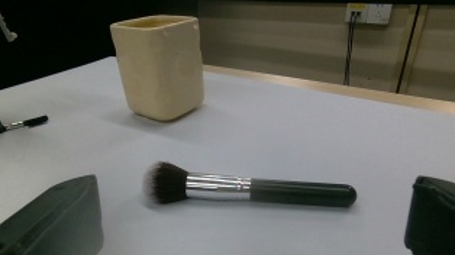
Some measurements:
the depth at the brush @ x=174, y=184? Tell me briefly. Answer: About 9.7 inches from the camera.
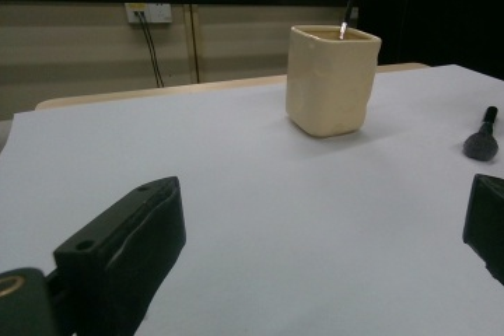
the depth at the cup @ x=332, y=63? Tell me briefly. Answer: About 11.8 inches from the camera.
